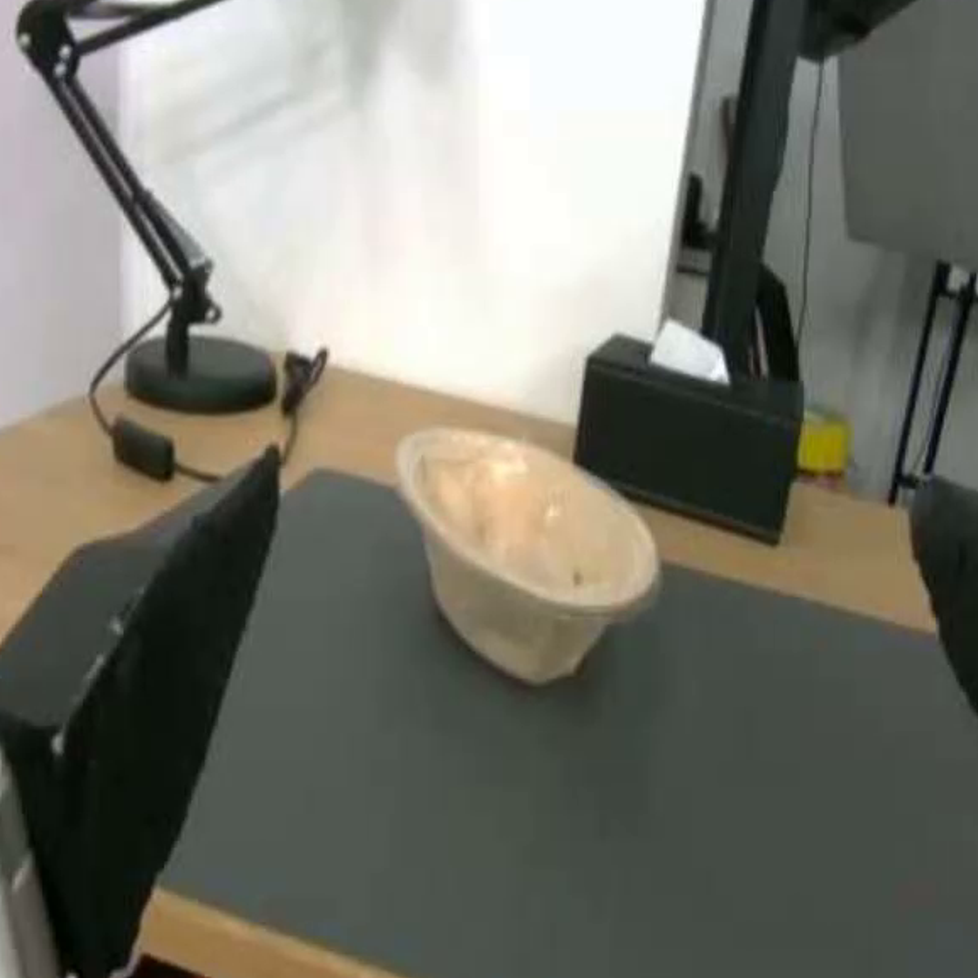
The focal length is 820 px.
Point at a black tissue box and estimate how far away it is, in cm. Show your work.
Pixel: (701, 449)
Opposite edges: (581, 407), (795, 466)
Apparent size = √((795 - 581)² + (466 - 407)²) = 222 px
Actual size ≈ 19.4 cm
Depth = focal length · actual size / apparent size = 820 · 19.4 / 222 = 71.7 cm
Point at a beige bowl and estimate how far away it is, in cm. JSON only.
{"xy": [505, 581], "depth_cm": 43.6}
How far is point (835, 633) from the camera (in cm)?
61.3
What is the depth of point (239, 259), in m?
0.995
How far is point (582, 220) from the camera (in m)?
0.896
